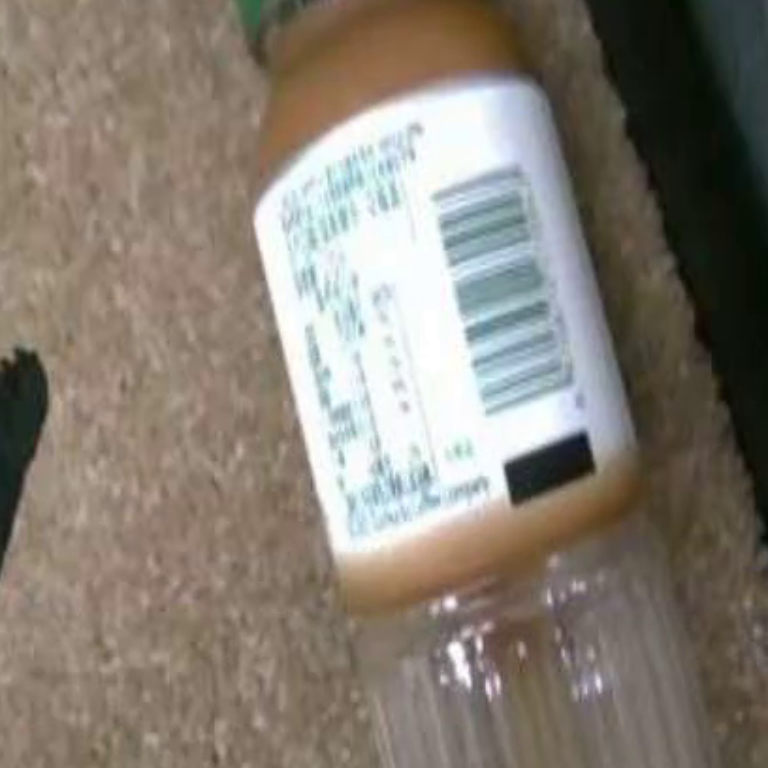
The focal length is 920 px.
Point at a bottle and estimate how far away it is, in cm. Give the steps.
Location: (454, 373)
Endpoints: (305, 443), (619, 369)
Apparent size = √((619 - 305)² + (443 - 369)²) = 323 px
Actual size ≈ 5.0 cm
Depth = focal length × actual size / apparent size = 920 × 5.0 / 323 = 14.2 cm
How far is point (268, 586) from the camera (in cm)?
19.0
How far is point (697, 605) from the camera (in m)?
0.180
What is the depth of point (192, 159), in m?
0.194
